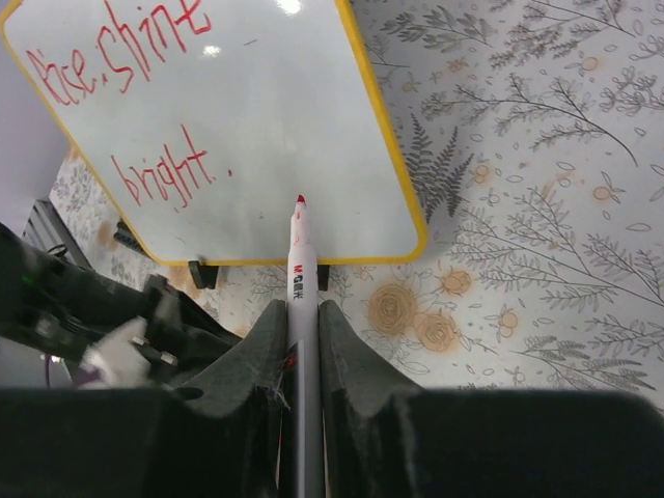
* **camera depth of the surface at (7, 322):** 193 mm.
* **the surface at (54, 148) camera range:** 836 mm.
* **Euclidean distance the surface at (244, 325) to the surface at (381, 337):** 158 mm.
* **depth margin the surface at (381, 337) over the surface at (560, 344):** 73 mm.
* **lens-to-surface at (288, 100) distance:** 287 mm.
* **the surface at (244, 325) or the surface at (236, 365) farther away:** The surface at (244, 325).
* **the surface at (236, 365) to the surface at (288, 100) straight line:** 231 mm.
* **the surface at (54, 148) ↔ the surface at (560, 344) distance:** 911 mm.
